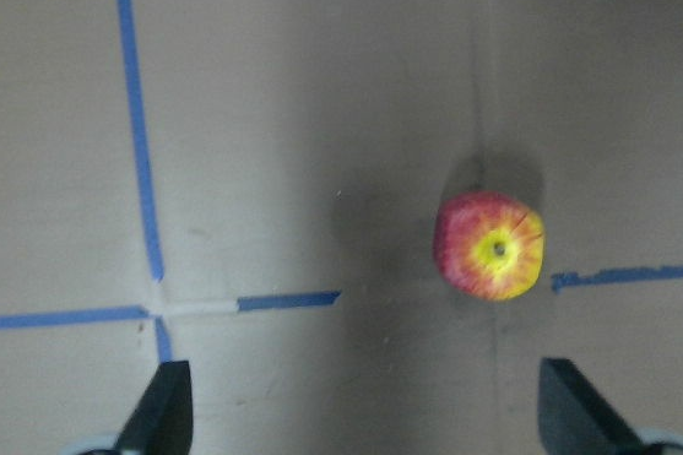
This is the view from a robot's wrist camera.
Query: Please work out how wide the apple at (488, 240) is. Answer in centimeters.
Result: 6.3 cm wide.
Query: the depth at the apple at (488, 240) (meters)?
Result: About 0.336 m from the camera.
